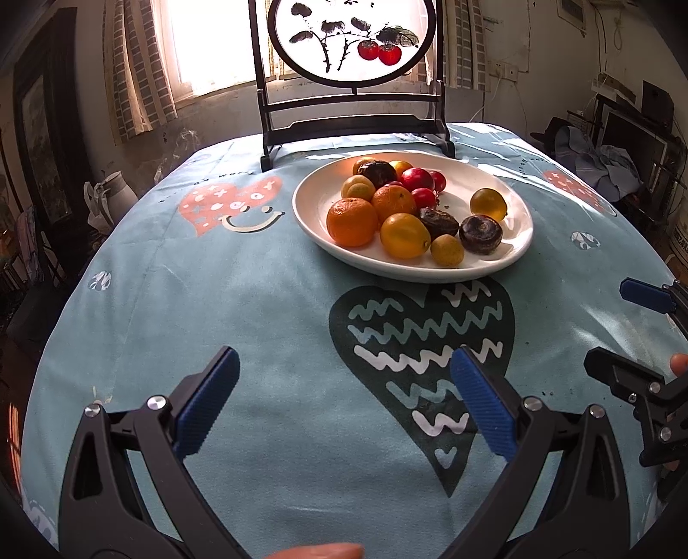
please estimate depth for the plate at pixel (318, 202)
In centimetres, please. Approximately 29.3 centimetres.
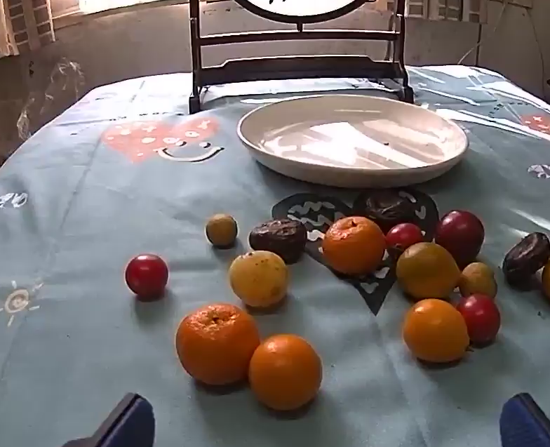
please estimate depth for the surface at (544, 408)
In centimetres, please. Approximately 18.7 centimetres.
